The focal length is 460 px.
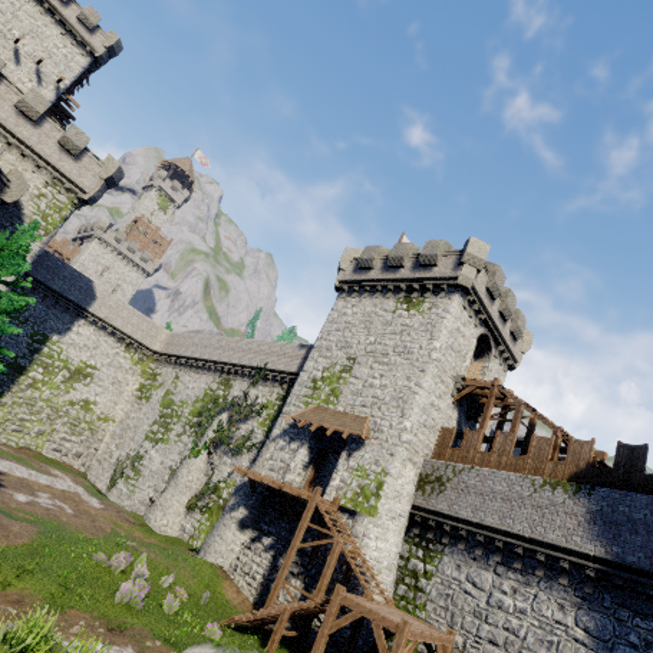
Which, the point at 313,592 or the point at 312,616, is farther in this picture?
the point at 313,592

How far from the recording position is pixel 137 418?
1814 inches

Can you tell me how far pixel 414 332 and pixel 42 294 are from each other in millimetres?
34278

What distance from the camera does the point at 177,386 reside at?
4508 centimetres

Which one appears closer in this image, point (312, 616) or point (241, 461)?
point (312, 616)

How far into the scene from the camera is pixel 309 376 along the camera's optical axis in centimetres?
3039

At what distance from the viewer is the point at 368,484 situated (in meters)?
23.1

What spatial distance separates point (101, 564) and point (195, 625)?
14.4 ft

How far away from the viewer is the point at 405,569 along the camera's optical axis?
22.2 metres

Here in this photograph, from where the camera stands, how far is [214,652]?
14.2 metres

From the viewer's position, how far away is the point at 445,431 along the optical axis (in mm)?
25423

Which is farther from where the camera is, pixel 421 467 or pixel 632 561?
pixel 421 467

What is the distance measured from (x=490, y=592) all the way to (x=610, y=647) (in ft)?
16.3

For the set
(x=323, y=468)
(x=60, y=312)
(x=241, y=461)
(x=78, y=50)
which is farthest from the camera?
(x=78, y=50)

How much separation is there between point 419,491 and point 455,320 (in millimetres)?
9934

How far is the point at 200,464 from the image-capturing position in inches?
1416

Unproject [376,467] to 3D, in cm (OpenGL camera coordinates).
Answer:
(271, -735, -2342)

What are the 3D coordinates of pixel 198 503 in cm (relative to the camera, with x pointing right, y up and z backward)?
(-911, -1299, -3430)

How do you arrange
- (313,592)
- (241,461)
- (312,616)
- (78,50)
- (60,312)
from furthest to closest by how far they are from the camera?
(78,50)
(60,312)
(241,461)
(313,592)
(312,616)

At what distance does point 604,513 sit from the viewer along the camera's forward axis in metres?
16.0

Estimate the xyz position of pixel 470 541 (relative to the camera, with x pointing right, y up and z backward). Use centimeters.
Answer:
(671, -1000, -2026)

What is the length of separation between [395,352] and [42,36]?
44083 millimetres

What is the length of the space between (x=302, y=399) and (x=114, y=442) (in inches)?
1008
